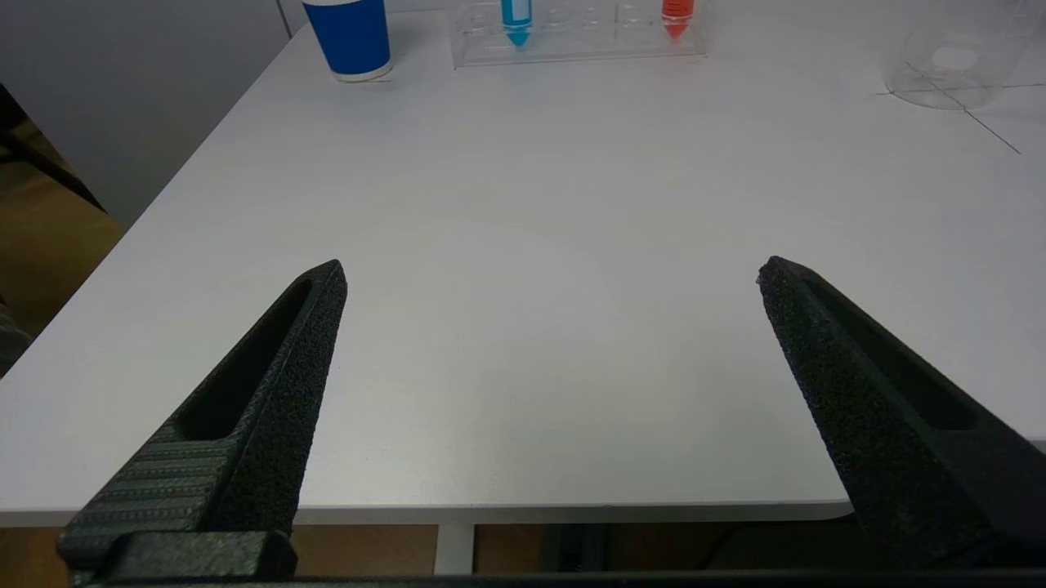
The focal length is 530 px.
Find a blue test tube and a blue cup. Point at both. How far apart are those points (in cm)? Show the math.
Blue test tube: pixel (513, 25), depth ~ 50.8 cm
Blue cup: pixel (350, 27), depth ~ 46.3 cm
Gap in the image plane ~ 14.6 cm
Depth gap = 50.8 - 46.3 = 4.5 cm
Total distance = sqrt(gap in the image plane**2 + depth gap**2) = sqrt(14.6**2 + 4.5**2) = 15.3 cm
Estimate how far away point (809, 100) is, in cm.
42.9
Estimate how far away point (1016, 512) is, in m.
0.06
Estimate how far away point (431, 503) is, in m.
0.22
